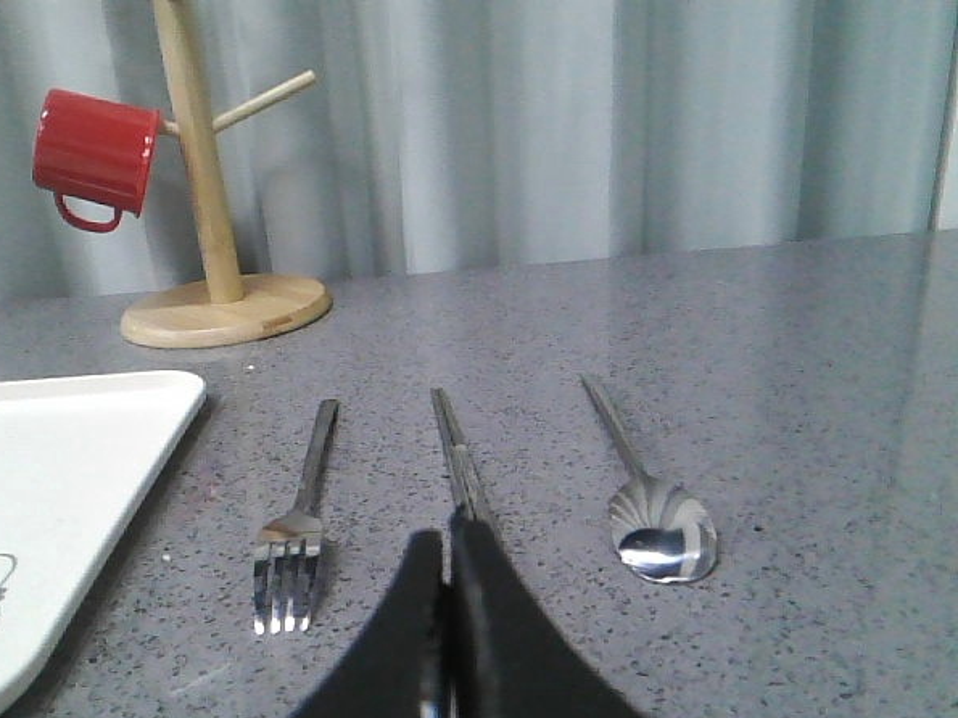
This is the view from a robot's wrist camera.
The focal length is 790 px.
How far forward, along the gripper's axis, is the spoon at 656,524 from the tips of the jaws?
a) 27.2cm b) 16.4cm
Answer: b) 16.4cm
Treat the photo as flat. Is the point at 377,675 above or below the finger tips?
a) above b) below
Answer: b) below
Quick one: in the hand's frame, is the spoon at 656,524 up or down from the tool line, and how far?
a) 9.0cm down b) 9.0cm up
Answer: a) 9.0cm down
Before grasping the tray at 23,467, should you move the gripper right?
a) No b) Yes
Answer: a) No
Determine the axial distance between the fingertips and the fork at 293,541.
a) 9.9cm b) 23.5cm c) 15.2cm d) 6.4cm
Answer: c) 15.2cm
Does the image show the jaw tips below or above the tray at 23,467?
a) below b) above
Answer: a) below
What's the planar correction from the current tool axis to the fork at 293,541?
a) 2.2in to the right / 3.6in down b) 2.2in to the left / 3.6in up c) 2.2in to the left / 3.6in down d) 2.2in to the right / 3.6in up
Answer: c) 2.2in to the left / 3.6in down
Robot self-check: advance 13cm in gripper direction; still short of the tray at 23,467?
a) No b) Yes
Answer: b) Yes
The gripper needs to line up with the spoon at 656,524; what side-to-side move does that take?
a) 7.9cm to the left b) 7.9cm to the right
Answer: b) 7.9cm to the right
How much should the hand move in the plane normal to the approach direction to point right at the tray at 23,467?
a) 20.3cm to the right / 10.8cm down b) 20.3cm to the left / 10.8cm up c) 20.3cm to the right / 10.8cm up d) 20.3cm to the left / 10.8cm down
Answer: d) 20.3cm to the left / 10.8cm down
